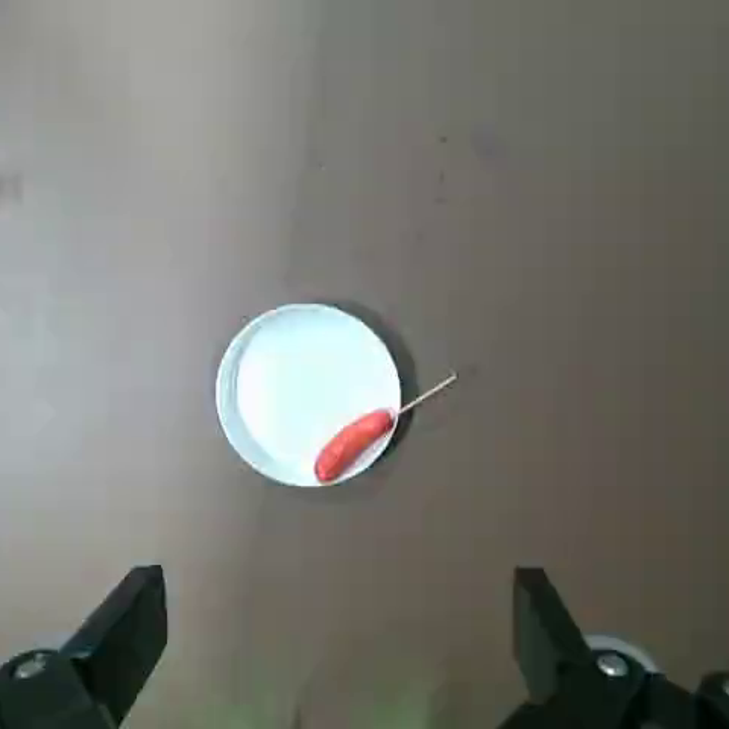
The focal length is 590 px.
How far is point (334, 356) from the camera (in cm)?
58.5
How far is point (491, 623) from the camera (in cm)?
62.2
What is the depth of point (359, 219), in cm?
57.1
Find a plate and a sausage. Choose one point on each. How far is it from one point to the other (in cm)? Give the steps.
Plate: at (307, 368), depth ≈ 58.9 cm
Sausage: at (371, 426), depth ≈ 57.1 cm
Difference across the image ≈ 8.5 cm
Depth difference = 58.9 - 57.1 = 1.8 cm
Total distance = sqrt(difference across the image^2 + depth difference^2) = sqrt(8.5^2 + 1.8^2) = 8.7 cm
